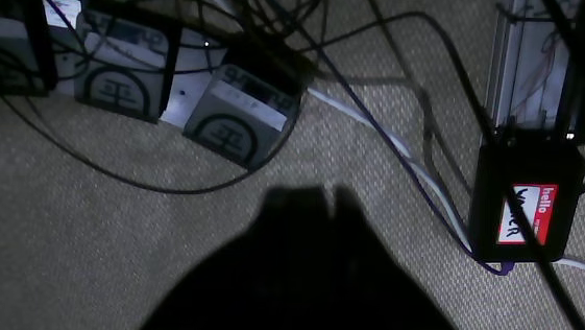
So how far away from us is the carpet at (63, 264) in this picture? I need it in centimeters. 76.9 centimeters
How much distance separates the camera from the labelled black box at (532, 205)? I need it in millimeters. 591 millimeters
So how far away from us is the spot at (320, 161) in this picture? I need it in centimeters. 69.0 centimeters
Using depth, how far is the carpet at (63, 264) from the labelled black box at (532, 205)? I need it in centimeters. 60.0 centimeters
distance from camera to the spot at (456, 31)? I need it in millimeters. 598 millimeters
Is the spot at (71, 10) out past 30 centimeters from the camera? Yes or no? yes
